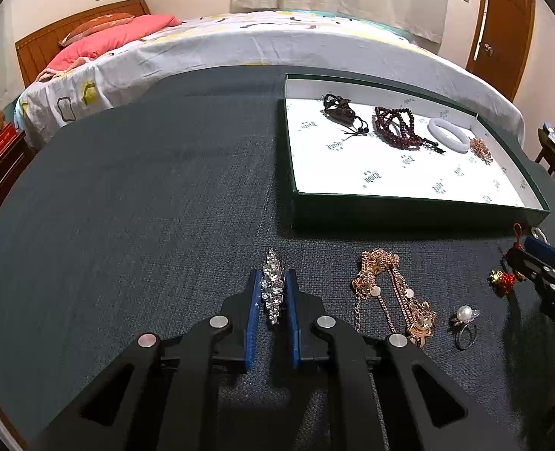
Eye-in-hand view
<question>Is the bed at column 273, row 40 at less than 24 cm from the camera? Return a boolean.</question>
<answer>False</answer>
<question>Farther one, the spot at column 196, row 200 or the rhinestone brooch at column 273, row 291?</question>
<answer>spot at column 196, row 200</answer>
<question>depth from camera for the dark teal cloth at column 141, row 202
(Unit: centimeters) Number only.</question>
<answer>16.0</answer>
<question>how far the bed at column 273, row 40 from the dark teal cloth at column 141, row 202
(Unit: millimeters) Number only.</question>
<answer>458</answer>
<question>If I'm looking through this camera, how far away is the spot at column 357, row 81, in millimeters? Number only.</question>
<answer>241</answer>
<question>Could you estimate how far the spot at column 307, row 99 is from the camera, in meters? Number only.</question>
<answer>0.261</answer>
